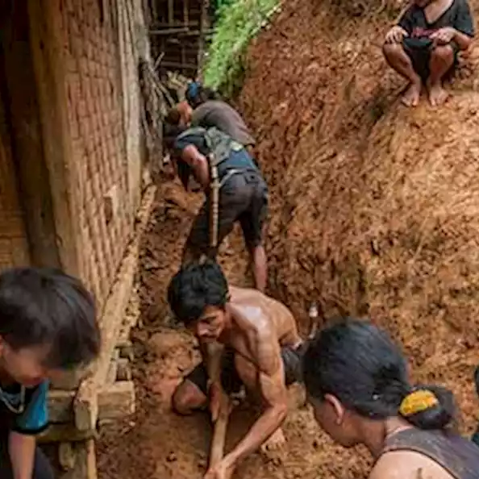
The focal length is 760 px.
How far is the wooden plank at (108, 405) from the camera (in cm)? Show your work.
Opposite edges: (49, 410), (135, 398)
Actual span: about 33.7 cm
Span in the image = sqrt((135 - 49)^2 + (410 - 398)^2) = 87 px
Depth = focal length * actual span / span in the image = 760 * 33.7 / 87 = 294.4 cm
